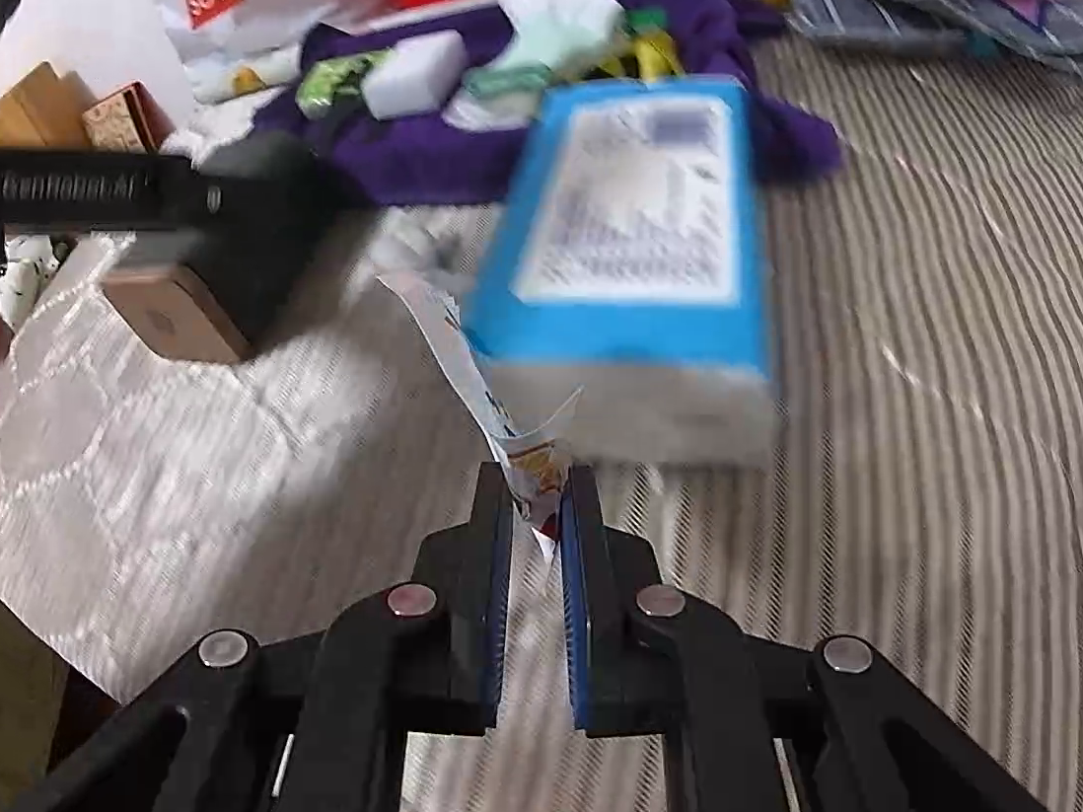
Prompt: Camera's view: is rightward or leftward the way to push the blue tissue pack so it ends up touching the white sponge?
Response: Leftward.

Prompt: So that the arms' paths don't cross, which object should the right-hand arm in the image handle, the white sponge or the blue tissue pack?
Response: The blue tissue pack.

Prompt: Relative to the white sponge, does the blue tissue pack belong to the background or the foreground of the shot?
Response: The foreground.

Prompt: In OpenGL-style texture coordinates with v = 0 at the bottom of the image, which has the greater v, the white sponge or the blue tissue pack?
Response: The white sponge.

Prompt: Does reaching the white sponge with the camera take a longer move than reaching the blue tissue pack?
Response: Yes.

